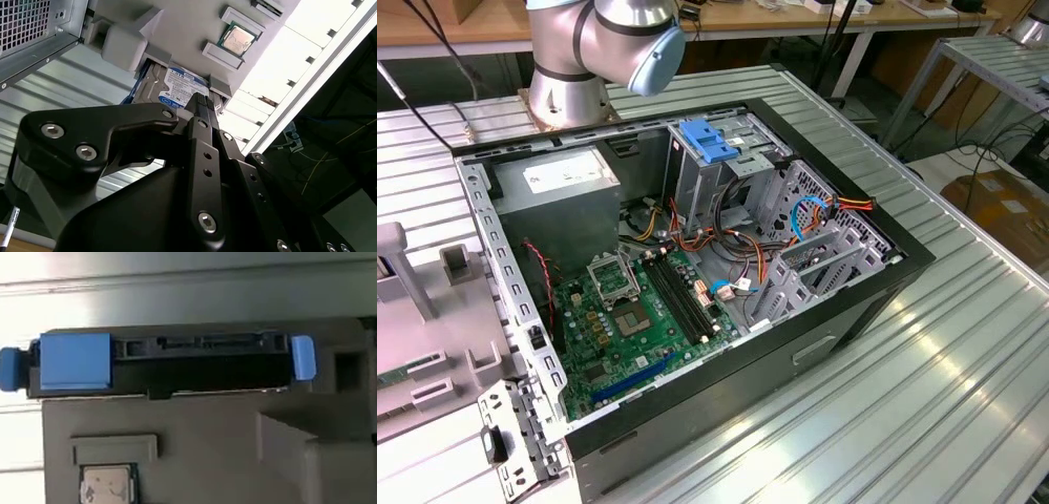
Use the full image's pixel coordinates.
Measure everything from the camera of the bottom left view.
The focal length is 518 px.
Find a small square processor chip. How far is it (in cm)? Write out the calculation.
Pixel: (108, 490)
Opposite edges: (80, 492), (136, 492)
Apparent span = 136 - 80 = 56 px
Actual span ≈ 3.6 cm
Depth = focal length * actual span / apparent span = 518 * 3.6 / 56 = 33.3 cm
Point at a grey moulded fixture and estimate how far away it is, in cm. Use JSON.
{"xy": [188, 444], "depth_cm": 34.1}
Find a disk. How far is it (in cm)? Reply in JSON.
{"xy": [162, 362], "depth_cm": 19.6}
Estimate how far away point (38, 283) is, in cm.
35.4
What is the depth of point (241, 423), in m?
0.343
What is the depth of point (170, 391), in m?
0.195
